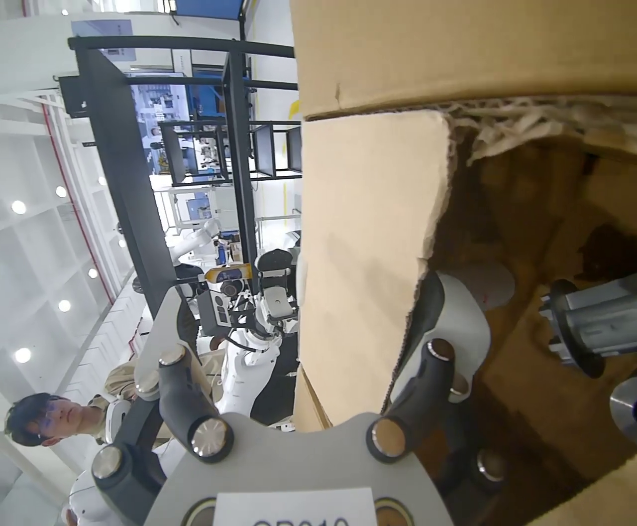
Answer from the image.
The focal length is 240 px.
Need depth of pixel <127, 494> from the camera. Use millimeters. That's 61 mm.
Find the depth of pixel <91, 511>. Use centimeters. About 41 cm.
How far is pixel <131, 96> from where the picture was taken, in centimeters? That's 69 cm.
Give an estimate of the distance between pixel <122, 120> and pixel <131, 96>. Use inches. My estimate is 5 in.
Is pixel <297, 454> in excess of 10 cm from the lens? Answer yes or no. no
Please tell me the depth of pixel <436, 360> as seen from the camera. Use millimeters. Roughly 68 mm.
